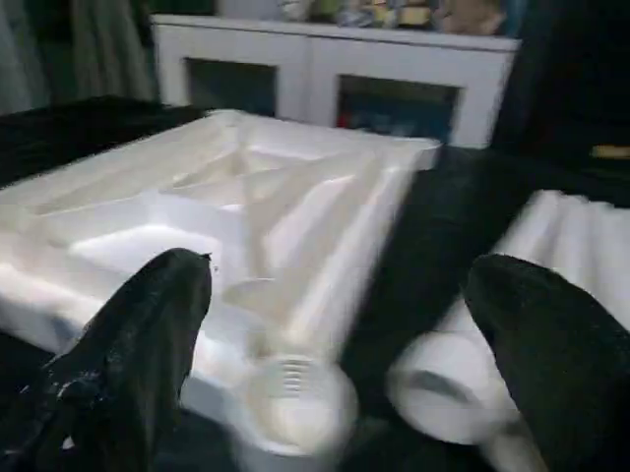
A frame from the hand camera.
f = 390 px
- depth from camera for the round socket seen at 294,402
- ~220 mm
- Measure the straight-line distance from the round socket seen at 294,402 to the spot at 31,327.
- ~201 mm
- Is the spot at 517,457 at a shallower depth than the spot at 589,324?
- nope
